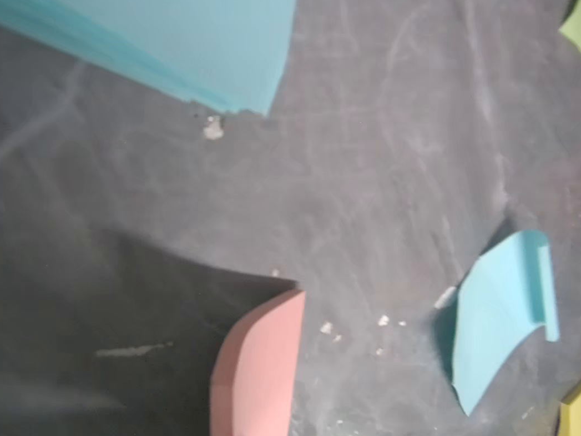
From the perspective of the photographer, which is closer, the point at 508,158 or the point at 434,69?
the point at 434,69

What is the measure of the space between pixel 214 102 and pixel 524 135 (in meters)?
0.13

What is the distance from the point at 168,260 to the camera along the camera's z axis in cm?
8.3

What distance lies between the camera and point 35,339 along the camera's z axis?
0.223 ft

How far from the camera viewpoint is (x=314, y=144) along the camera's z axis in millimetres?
101

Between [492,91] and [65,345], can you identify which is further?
[492,91]

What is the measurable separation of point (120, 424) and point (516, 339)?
194 millimetres

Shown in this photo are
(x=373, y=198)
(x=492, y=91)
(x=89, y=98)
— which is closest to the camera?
(x=89, y=98)

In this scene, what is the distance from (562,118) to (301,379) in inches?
5.75

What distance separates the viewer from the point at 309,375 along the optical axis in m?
0.12

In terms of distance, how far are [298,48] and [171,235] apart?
5.1cm

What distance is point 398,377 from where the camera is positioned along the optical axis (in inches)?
5.87

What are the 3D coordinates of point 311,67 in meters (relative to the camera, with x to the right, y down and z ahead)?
(0.004, -0.033, 0.096)

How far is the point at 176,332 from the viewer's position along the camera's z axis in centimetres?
8.7

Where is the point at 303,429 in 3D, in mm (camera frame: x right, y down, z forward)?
(4, 68, 123)

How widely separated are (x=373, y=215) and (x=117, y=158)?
77 mm

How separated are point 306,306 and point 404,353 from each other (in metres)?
0.06

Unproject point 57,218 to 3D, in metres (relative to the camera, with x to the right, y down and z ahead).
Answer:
(-0.046, 0.000, 0.067)

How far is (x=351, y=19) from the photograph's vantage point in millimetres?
100

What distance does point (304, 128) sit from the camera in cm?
9.8

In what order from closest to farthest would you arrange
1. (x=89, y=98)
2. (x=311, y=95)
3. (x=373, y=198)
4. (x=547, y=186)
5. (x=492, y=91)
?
(x=89, y=98), (x=311, y=95), (x=373, y=198), (x=492, y=91), (x=547, y=186)

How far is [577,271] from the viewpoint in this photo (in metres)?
0.23

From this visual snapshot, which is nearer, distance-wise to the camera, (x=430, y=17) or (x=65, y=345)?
(x=65, y=345)
